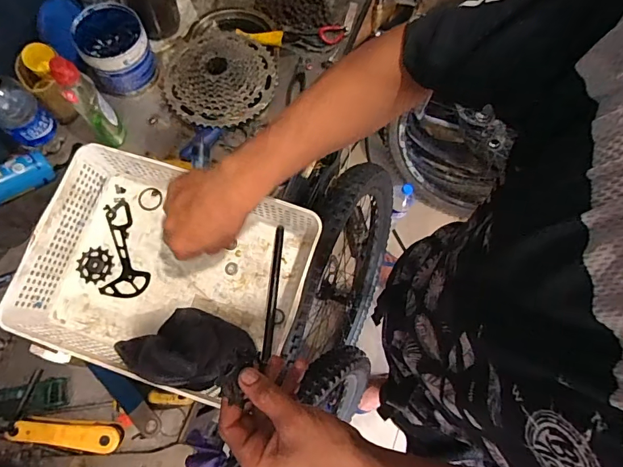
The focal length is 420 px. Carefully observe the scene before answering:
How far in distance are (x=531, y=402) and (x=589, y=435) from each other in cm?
4.6

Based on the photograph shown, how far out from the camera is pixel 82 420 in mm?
528

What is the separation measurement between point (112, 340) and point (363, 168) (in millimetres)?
598

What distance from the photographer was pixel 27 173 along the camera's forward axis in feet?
1.935

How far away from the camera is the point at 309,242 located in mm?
582

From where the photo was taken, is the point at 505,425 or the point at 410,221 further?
the point at 410,221

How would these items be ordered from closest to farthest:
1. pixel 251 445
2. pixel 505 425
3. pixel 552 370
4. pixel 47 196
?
pixel 552 370
pixel 505 425
pixel 251 445
pixel 47 196

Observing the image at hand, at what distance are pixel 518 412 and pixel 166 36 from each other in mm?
745

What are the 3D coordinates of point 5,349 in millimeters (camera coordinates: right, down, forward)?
(-414, 158, 566)

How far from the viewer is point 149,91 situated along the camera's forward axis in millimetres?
716

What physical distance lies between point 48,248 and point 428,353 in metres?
0.472

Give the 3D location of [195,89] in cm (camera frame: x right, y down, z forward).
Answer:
(-18.0, -22.2, 65.0)

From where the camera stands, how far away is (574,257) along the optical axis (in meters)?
0.240

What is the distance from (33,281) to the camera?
518 millimetres

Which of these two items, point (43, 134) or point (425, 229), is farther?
point (425, 229)

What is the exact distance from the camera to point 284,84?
26.76 inches

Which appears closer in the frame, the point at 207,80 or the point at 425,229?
the point at 207,80

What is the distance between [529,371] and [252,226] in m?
0.396

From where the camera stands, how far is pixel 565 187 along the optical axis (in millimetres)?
255

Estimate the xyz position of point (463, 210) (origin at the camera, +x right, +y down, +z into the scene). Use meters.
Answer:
(0.537, -0.082, 1.490)

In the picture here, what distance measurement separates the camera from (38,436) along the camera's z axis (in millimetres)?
503

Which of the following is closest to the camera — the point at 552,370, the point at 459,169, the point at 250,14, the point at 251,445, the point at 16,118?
the point at 552,370

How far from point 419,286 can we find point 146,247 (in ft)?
1.219
